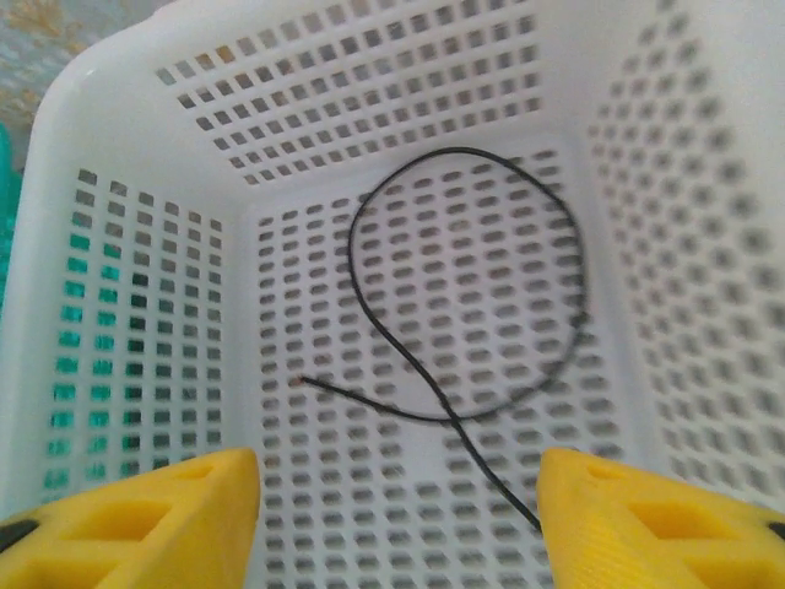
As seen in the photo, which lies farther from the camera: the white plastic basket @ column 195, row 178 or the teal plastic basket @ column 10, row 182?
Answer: the white plastic basket
